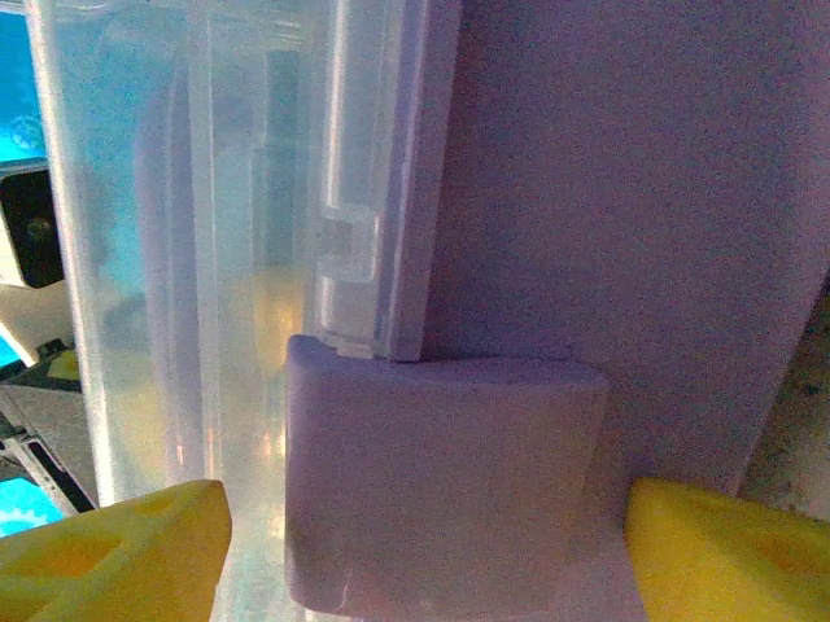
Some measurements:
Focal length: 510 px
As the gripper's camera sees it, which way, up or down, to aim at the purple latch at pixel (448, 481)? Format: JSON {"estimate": "up"}
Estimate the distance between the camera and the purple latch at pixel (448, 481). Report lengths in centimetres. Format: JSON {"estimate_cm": 8.0}
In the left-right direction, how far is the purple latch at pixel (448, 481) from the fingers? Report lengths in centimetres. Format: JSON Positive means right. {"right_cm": 0.4}
